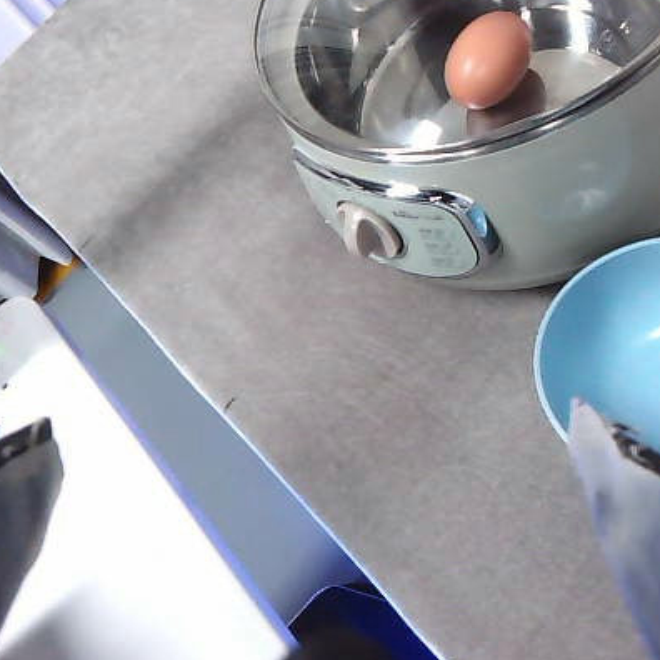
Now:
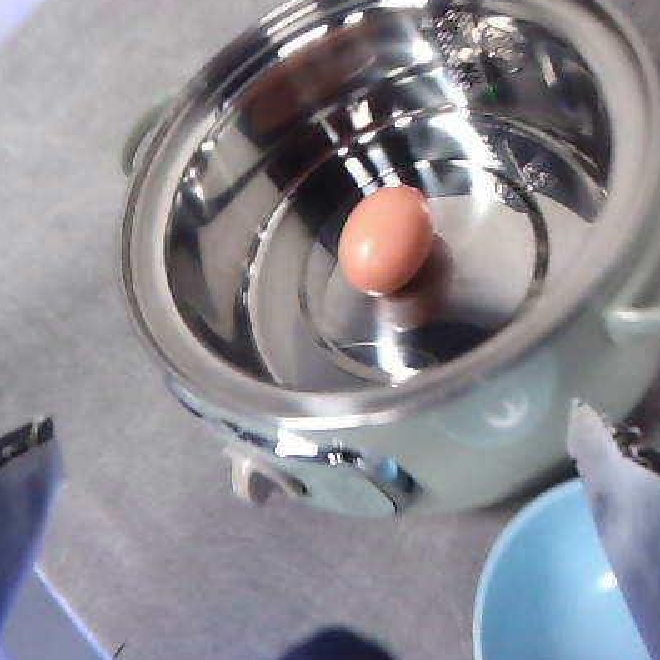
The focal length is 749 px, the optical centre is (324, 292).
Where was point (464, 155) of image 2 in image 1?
[565, 1]
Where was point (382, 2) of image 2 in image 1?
out of view
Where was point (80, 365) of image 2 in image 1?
[203, 193]
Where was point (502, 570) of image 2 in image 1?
[565, 313]
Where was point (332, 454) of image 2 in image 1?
[431, 195]
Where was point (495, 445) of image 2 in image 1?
[570, 200]
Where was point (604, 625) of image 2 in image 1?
[648, 376]
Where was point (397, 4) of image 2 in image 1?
out of view
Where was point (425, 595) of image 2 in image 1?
[494, 363]
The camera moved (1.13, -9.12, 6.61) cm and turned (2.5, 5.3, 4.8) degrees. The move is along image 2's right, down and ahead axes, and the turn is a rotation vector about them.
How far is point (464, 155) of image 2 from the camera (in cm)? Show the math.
Same point in image 1: (565, 1)
Lens distortion: small
Corrected for the turn = (565, 1) rotated by (-2.5, -5.3, -4.8) degrees = (465, 29)
Shift in y = 29 - 155 = -126 px
Pixels from centre = 29 - 292 = -263 px
Depth = (focal length × move down - pixels from centre × move ahead) / shift = (749 × (-9.12) - (-263) × 6.61) / (-126) = (-6830.88 - (-1738.43)) / (-126) = -5092.45 / (-126) = 40.4 cm
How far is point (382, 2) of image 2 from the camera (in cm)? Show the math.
Same point in image 1: out of view, so can't triangulate
Depth by eye ≈ 35.7 cm
